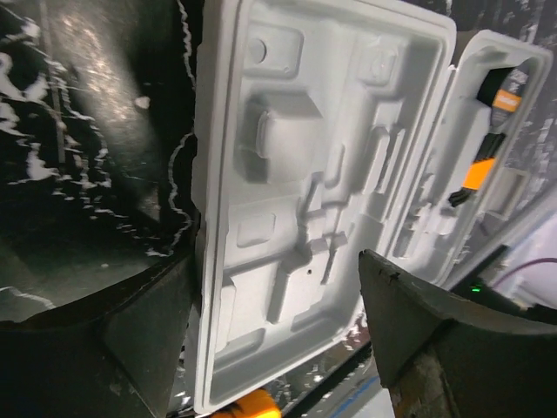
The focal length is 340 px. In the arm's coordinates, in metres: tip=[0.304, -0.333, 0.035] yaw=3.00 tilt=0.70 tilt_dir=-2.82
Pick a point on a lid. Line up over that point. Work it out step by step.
Lid: at (322, 93)
Where the gripper would land: (257, 240)
Gap right in the image: about 0.032 m
Gap up in the image: about 0.063 m
Image right, in the arm's axes = (cos(yaw), sin(yaw)) = (cos(3.00), sin(3.00)) = (-0.990, 0.141)
Image up, in the arm's axes = (-sin(yaw), cos(yaw)) = (-0.141, -0.990)
Move = gap right * image right + gap up * image up = 0.032 * (-0.990, 0.141) + 0.063 * (-0.141, -0.990) = (-0.041, -0.058) m
New position = tip + move = (0.304, -0.333) + (-0.041, -0.058) = (0.263, -0.391) m
Distance to move = sqrt((-0.041)^2 + (-0.058)^2) = 0.071 m
Lined up to begin with (within 0.02 m)? 0.071 >= 0.02, so no
